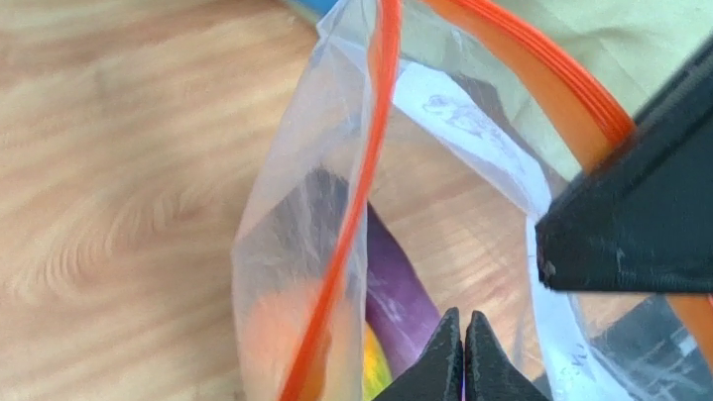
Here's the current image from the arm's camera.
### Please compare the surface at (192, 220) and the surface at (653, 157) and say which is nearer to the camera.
The surface at (653, 157).

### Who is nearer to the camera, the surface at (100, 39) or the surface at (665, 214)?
The surface at (665, 214).

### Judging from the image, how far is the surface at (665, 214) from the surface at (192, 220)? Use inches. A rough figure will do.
11 inches.

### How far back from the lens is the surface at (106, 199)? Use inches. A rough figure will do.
13 inches.

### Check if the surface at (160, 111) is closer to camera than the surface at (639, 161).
Nope.

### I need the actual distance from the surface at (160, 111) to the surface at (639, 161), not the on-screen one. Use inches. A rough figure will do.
11 inches.

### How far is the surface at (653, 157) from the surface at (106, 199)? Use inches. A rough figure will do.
11 inches.

